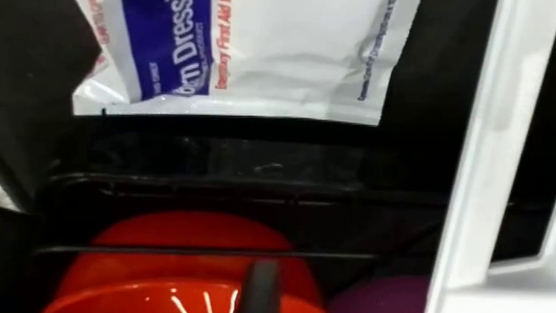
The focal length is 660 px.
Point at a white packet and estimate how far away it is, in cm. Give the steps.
Position in the image: (251, 3)
Opposite edges: (80, 7), (412, 20)
Apparent size = sqrt((412 - 80)^2 + (20 - 7)^2) = 332 px
Real size ≈ 12.5 cm
Distance = focal length * real size / apparent size = 660 * 12.5 / 332 = 24.8 cm
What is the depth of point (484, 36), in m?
0.281
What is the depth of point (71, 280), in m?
0.274
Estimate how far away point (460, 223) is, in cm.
22.5
